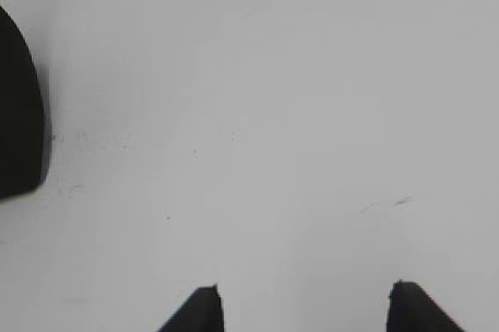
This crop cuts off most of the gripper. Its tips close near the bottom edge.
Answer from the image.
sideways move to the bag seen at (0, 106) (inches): left by 8.0
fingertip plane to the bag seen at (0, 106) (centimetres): 27.3
